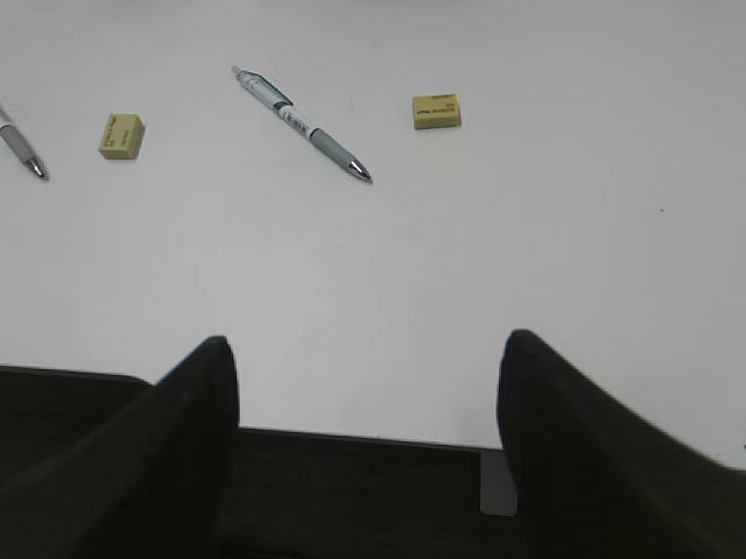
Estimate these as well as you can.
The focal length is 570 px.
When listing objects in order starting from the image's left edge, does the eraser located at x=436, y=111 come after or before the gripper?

after

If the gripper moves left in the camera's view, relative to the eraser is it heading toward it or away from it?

away from it

